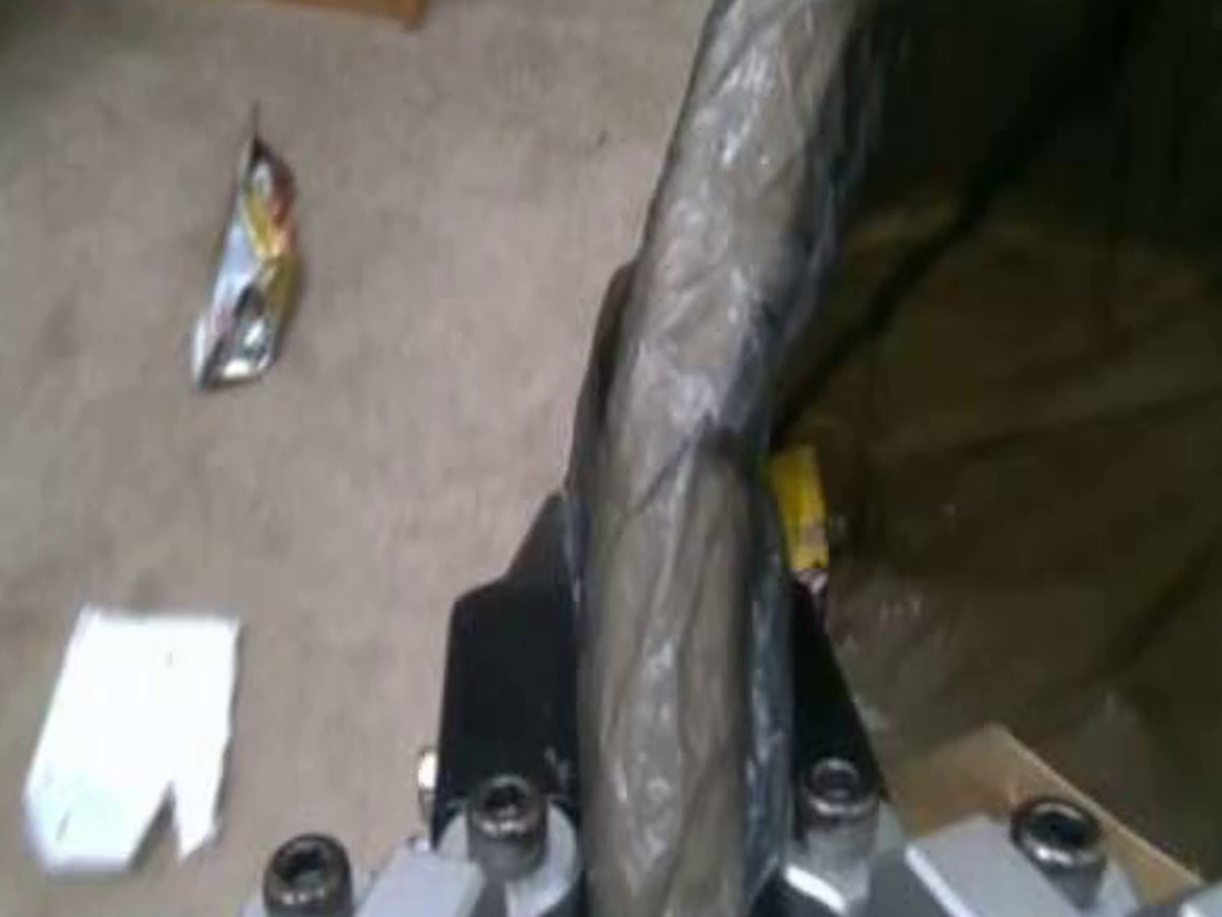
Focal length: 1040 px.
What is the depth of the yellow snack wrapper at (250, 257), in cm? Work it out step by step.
Physical span ≈ 6.1 cm
Edge pixels: (221, 250), (300, 271)
Span in the image = sqrt((300 - 221)^2 + (271 - 250)^2) = 82 px
Distance = focal length * physical span / span in the image = 1040 * 6.1 / 82 = 77.4 cm
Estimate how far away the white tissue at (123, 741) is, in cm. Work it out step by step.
Physical span ≈ 10.4 cm
Edge pixels: (38, 734), (228, 751)
Span in the image = sqrt((228 - 38)^2 + (751 - 734)^2) = 191 px
Distance = focal length * physical span / span in the image = 1040 * 10.4 / 191 = 56.6 cm
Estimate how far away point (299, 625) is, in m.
0.63
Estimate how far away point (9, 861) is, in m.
0.53
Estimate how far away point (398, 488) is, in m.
0.70
